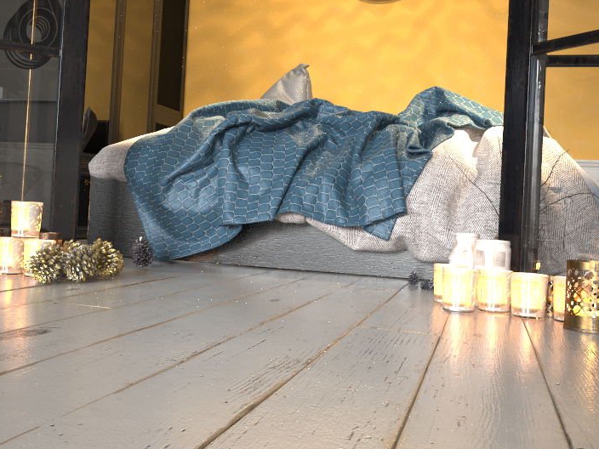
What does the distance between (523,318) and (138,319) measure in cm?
86

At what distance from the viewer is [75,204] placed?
7.55 feet

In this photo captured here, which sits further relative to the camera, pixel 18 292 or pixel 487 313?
pixel 487 313

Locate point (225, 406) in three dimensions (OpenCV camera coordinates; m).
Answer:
(-0.08, 0.19, 0.81)

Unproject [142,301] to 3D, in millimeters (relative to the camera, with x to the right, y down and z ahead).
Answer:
(-336, 165, 1602)

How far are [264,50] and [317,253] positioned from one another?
263 cm

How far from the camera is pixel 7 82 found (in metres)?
2.19

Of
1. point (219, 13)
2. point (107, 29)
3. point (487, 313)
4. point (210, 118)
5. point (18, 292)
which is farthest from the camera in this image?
point (219, 13)

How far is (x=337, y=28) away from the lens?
4.81 metres

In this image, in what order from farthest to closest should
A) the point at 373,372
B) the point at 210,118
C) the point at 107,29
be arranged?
the point at 107,29, the point at 210,118, the point at 373,372

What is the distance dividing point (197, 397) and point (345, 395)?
17cm

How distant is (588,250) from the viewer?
5.91 feet

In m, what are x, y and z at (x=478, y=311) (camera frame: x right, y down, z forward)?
(0.42, 0.20, 1.80)

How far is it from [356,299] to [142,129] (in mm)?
2895

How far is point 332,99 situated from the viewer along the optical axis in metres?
4.82

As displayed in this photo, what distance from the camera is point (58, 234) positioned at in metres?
2.19

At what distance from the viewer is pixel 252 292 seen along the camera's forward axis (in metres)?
1.92

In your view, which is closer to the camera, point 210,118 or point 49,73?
point 49,73

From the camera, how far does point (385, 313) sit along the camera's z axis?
5.44 feet

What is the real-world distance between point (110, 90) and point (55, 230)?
1942mm

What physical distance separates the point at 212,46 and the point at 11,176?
302 centimetres

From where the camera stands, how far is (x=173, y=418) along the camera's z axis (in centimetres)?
75

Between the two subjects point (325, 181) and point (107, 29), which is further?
point (107, 29)
